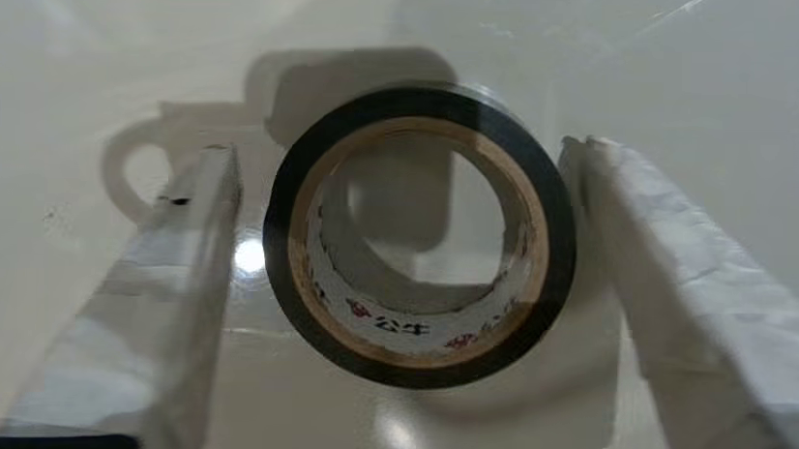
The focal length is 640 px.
Question: Grasp planning: width of the tape roll, in mm?
Answer: Probably around 71 mm.

Question: Tell me how far into the scene the tape roll sits, measured from the camera. [mm]
Answer: Approximately 155 mm.

